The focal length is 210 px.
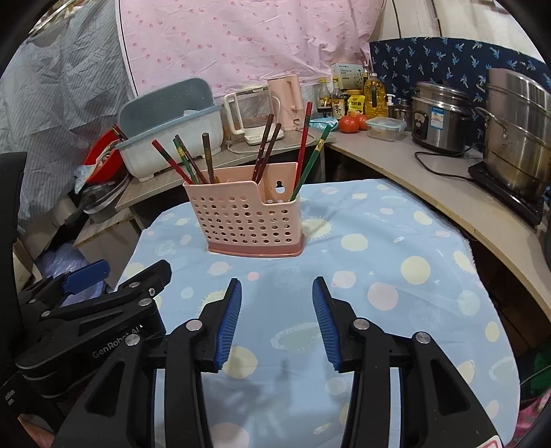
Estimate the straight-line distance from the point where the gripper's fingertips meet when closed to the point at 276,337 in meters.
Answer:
0.160

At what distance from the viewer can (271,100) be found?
75.3 centimetres

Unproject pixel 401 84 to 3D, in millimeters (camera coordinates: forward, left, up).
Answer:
(812, -684, 811)

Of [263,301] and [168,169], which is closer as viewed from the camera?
[263,301]

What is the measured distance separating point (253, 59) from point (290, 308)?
101.4cm

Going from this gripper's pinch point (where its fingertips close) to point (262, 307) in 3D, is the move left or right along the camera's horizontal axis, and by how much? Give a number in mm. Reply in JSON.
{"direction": "left", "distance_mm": 22}

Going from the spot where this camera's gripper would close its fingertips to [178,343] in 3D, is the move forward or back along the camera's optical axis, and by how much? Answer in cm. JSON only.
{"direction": "back", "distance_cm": 6.3}

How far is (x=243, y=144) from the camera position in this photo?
0.760 meters

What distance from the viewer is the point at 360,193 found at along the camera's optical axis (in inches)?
19.73

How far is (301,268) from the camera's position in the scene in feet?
1.122

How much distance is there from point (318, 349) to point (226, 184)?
25.5 cm

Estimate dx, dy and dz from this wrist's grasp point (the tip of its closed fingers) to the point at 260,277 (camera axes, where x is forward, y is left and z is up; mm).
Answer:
(211, 27, -36)

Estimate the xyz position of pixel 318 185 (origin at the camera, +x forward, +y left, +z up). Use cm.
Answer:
(56.0, -11.0, 12.6)

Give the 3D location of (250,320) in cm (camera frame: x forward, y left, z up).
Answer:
(28.0, 3.7, -12.3)

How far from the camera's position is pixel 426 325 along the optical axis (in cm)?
21.7

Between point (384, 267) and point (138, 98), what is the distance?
36.65 inches

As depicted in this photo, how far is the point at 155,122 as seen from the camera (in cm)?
72.7

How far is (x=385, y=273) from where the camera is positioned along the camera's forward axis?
0.301 m

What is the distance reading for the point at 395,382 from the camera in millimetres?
173

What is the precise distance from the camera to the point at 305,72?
34.06 inches

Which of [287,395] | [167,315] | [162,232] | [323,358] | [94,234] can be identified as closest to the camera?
[287,395]

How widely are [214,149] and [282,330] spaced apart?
2.190 feet

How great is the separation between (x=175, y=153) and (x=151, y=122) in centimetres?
28.0

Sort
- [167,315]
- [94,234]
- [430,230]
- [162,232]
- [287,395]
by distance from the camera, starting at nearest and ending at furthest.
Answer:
[287,395] → [167,315] → [430,230] → [162,232] → [94,234]

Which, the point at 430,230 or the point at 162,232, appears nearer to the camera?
the point at 430,230

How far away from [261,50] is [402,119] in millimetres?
733

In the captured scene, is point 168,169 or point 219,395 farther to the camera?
point 168,169
